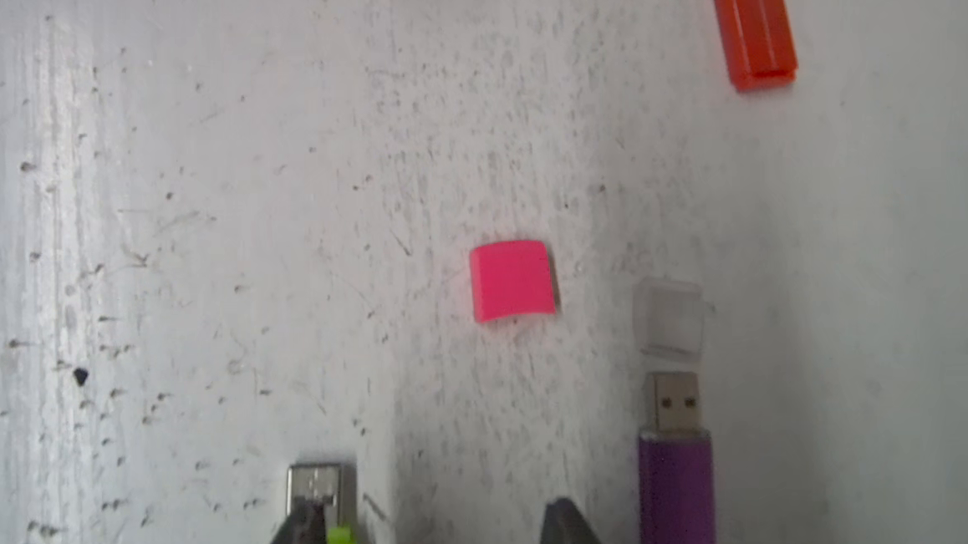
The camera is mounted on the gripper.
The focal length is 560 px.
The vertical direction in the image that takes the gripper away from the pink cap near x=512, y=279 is down.
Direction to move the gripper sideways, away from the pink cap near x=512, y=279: left.
